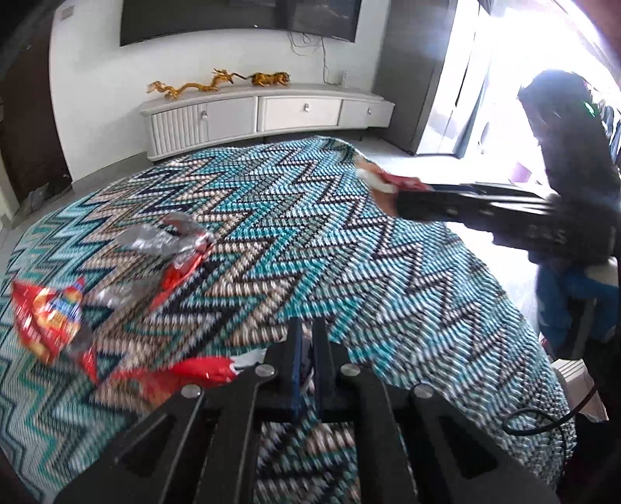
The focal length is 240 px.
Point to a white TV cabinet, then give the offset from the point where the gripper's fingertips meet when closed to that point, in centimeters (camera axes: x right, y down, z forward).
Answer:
(263,113), offset (-24.6, -87.7, 102.1)

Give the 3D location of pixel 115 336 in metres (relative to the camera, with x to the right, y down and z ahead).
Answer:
(-0.136, 0.053, 0.122)

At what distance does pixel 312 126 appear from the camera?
1.41 m

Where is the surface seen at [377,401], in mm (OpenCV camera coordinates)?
(22, 44, 62)

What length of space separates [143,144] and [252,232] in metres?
1.46

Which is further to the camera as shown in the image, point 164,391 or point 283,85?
point 283,85

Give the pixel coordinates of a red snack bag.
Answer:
(50, 314)

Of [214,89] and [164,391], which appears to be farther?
[214,89]

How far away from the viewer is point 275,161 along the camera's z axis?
289 mm

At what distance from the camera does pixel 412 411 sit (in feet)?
0.20

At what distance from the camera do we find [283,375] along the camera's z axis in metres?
0.08

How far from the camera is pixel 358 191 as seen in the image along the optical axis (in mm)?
268

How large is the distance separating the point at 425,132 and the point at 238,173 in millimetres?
1882

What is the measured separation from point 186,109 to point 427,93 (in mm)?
1653

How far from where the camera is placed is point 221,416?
0.06 metres

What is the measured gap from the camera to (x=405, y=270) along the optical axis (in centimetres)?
19.6

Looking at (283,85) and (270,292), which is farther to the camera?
(283,85)

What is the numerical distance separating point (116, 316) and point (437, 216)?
0.23m

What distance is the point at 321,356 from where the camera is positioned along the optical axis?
0.300ft

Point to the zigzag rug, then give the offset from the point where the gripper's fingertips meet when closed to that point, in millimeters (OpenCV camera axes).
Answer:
(311, 233), offset (4, -60, 81)
